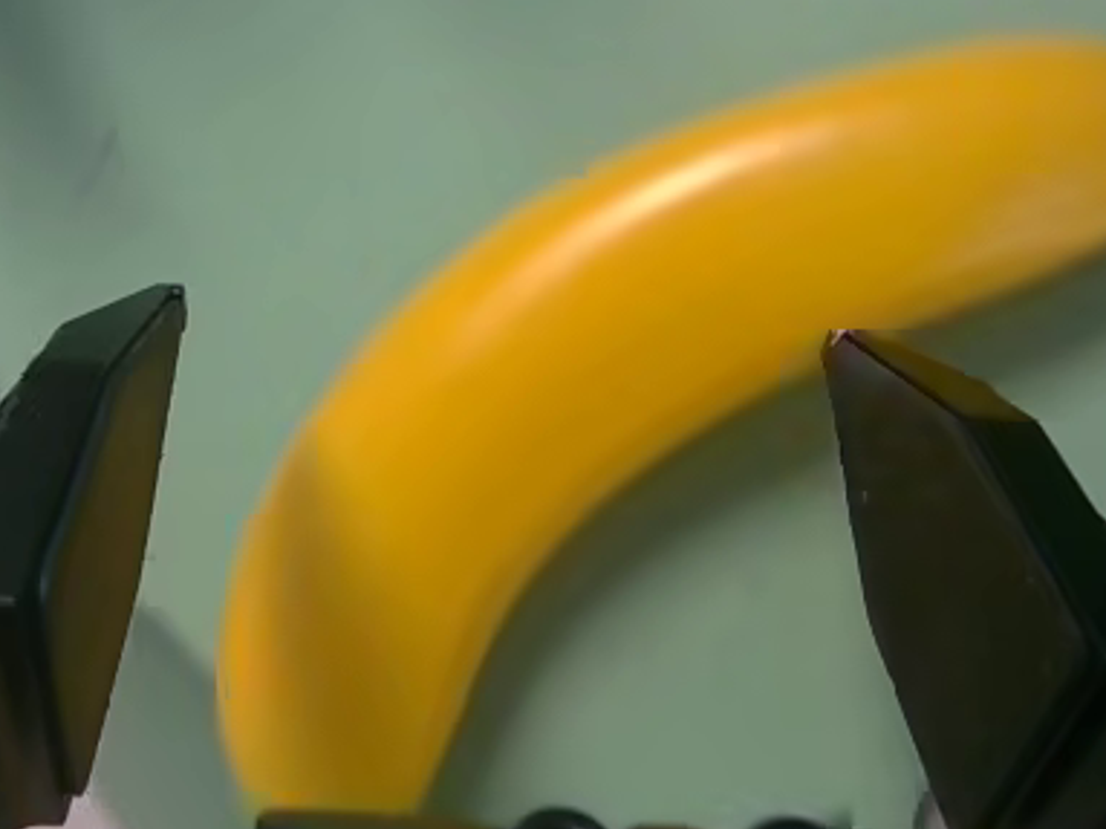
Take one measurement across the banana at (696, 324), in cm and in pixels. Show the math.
Physical size: about 14.5 cm
Edge pixels: (221, 701), (1059, 38)
Size in the image = sqrt((1059 - 221)^2 + (701 - 38)^2) = 1069 px
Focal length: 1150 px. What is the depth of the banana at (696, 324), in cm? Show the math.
Depth = focal length * physical size / size in the image = 1150 * 14.5 / 1069 = 15.6 cm
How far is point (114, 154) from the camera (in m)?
0.199
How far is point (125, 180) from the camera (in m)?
0.198
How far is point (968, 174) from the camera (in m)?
0.141
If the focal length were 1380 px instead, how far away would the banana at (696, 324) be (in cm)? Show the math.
Depth = focal length * physical size / size in the image = 1380 * 14.5 / 1069 = 18.7 cm
